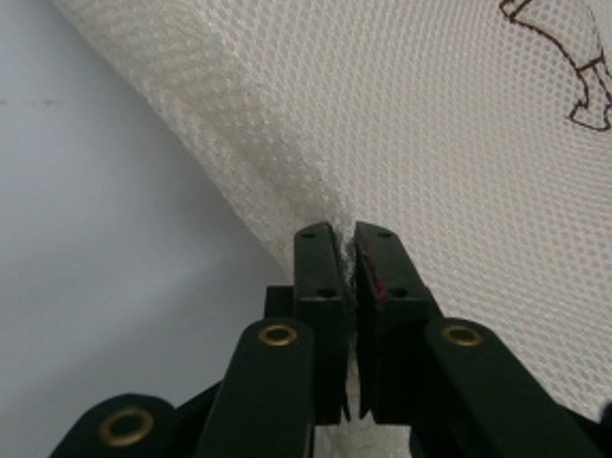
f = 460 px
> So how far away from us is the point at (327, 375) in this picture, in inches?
3.1 in
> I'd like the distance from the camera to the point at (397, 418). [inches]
3.2 in
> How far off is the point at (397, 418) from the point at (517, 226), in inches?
4.8 in
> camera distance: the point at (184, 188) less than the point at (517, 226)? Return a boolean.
true
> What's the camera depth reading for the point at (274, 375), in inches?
2.5 in
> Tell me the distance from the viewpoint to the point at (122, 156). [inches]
5.5 in
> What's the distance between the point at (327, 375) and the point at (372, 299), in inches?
0.6 in
